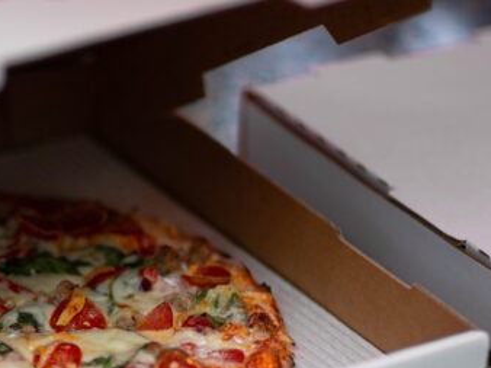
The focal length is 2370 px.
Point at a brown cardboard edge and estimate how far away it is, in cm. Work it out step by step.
Pixel: (282, 233)
Edge pixels: (116, 122), (436, 338)
Apparent size = √((436 - 116)² + (338 - 122)²) = 386 px
Physical size ≈ 18.2 cm
Depth = focal length × physical size / apparent size = 2370 × 18.2 / 386 = 111.7 cm
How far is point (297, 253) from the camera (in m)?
1.12
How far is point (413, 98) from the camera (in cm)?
121.5
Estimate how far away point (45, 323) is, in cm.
110.1
